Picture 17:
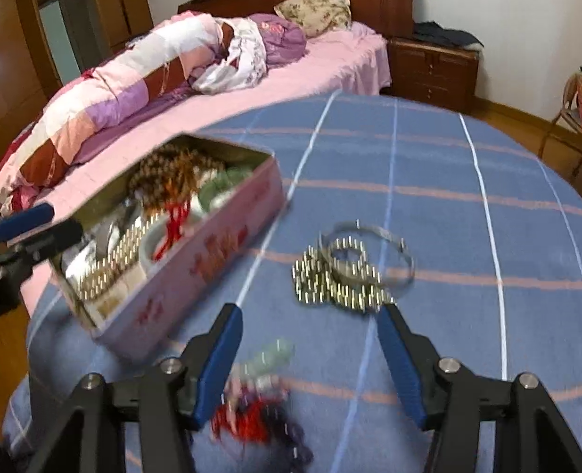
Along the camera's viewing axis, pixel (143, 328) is 165 mm out.
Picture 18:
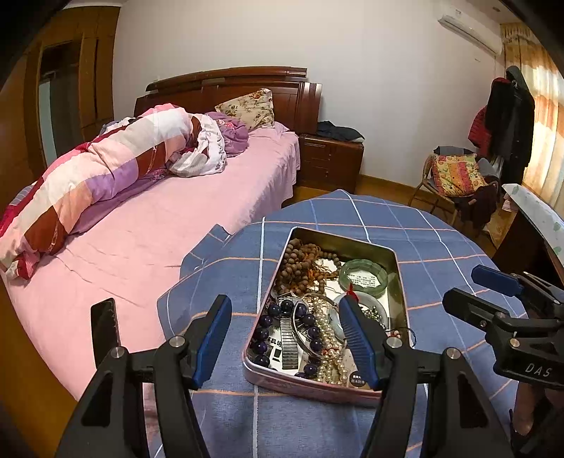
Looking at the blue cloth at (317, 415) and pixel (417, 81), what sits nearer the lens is the blue cloth at (317, 415).
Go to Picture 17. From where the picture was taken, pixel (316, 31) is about 1312 mm away.
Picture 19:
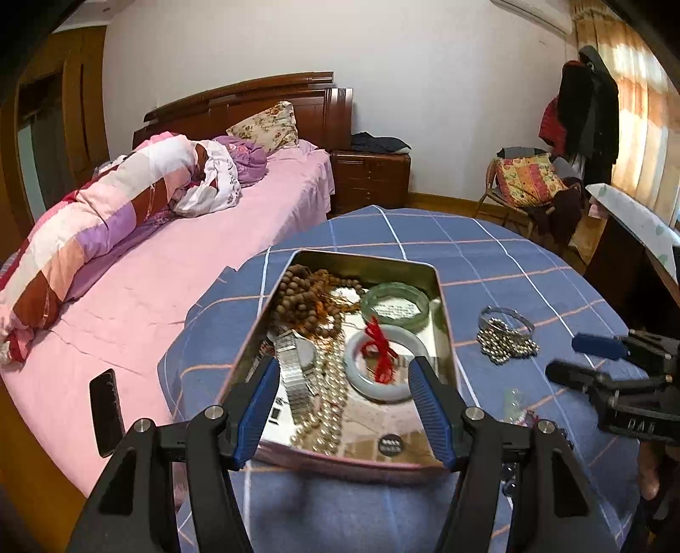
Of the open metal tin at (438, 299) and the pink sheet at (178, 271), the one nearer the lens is the open metal tin.
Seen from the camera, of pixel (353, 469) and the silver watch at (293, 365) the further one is the silver watch at (293, 365).
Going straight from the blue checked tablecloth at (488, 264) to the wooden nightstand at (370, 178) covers 1475 mm.
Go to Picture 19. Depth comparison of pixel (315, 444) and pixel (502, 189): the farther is pixel (502, 189).
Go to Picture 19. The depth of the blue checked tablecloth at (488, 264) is 338 mm.
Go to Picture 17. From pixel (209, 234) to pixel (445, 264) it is 170 mm.
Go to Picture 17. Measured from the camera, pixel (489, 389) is 61 mm away.
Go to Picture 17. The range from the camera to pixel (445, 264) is 189 mm.
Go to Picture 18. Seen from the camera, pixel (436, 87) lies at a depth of 1286 mm.
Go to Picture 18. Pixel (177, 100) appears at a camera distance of 1612 mm.
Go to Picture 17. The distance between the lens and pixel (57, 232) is 128 mm.
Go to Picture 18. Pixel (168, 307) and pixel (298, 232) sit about 234 mm from each other.
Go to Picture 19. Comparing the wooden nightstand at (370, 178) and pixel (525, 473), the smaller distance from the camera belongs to pixel (525, 473).
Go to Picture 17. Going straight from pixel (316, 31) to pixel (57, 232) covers 1666 mm.
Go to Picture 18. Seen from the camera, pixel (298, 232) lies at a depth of 292 mm.
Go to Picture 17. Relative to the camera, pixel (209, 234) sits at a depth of 193 mm.
